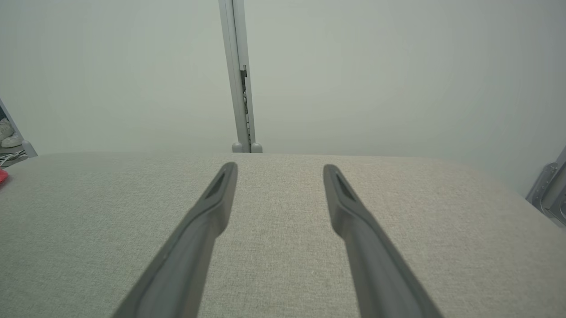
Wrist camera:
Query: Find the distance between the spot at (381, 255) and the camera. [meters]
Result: 0.064 meters.
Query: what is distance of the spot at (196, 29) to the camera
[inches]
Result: 24.5 inches.
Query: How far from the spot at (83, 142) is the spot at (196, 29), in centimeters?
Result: 70.9 centimeters.
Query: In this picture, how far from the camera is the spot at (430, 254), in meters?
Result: 0.242 meters.
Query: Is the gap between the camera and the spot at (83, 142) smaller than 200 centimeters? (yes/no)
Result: Yes.
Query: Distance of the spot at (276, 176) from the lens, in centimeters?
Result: 38.3 centimeters.
